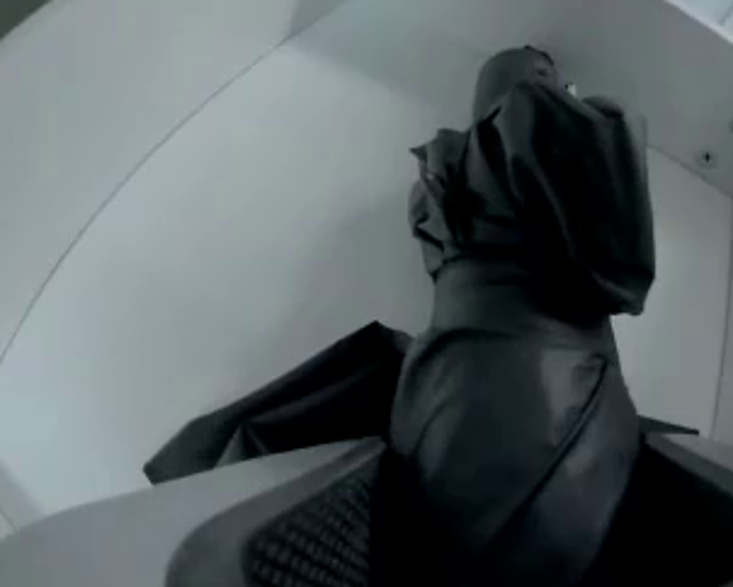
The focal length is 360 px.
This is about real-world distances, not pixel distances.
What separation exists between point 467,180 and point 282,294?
0.261ft

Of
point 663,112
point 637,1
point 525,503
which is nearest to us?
point 525,503

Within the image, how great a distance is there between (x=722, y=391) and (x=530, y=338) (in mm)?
121

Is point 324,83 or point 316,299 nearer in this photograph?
point 316,299

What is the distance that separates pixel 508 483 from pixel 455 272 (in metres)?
0.064

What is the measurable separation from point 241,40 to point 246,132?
0.166 ft

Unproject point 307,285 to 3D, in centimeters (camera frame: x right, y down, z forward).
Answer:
(-2.2, -0.3, 14.6)

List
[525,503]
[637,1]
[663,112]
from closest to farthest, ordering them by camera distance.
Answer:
[525,503] < [637,1] < [663,112]

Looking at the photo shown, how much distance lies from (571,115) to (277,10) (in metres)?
0.173

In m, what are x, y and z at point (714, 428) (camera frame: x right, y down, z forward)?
(0.147, 0.068, 0.110)

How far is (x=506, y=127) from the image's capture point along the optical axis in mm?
99

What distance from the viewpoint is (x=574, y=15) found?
0.428ft

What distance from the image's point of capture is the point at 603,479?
81 millimetres

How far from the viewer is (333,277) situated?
14.6cm

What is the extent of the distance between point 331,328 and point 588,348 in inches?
3.49

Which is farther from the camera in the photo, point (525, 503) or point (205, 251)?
point (205, 251)

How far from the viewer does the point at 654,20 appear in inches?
4.16

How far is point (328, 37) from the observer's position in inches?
7.76

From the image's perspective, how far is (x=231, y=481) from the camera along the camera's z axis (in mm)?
100

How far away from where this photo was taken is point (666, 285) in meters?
0.134

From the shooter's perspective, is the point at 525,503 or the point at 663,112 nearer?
the point at 525,503

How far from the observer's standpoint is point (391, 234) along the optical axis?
15.1 cm

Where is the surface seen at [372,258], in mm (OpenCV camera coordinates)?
(2, -14, 148)
